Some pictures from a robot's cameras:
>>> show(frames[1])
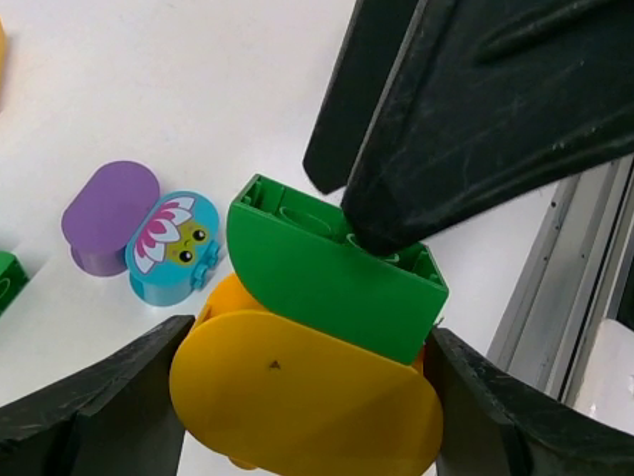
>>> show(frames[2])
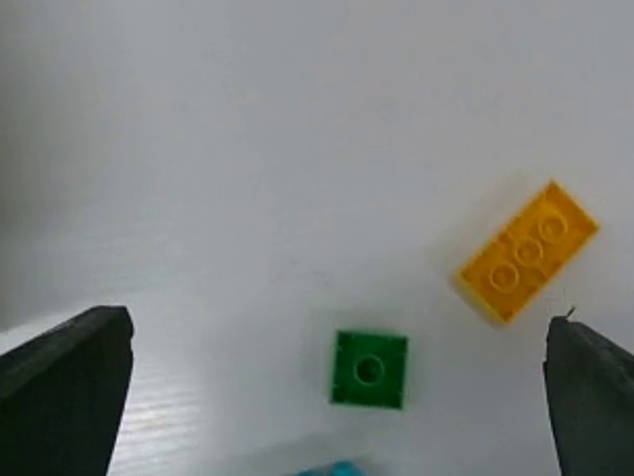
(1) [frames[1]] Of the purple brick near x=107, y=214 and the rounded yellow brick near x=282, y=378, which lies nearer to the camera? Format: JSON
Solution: {"result": "rounded yellow brick"}
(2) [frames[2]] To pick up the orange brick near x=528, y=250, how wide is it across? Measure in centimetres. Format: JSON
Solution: {"result_cm": 3.1}
